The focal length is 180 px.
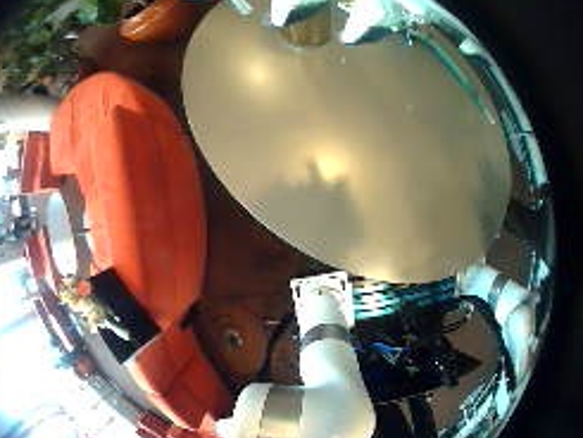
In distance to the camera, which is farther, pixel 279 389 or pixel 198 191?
pixel 198 191

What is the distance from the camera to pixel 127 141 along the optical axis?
48.7 cm

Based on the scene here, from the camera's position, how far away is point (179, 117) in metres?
1.07

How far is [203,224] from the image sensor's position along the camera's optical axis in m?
0.97

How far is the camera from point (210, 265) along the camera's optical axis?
1.12 metres

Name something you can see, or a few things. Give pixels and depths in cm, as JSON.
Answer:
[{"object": "sofa", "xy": [129, 172], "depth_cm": 48.8}]

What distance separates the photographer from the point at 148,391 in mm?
569

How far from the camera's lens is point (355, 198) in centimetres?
31.8

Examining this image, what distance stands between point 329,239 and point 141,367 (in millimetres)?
1257

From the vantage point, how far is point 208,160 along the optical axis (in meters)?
0.32

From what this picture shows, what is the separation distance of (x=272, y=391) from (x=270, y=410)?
0.03m

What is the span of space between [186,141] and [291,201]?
1006 mm

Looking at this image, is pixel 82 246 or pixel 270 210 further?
pixel 82 246

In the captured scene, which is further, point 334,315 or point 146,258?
point 146,258

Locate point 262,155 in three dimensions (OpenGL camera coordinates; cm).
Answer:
(-4.7, 11.5, -31.9)

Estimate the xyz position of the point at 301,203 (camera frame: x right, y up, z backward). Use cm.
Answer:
(1.7, 2.7, -32.3)

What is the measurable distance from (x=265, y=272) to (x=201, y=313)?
2.192ft

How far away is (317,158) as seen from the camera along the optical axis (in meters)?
0.32
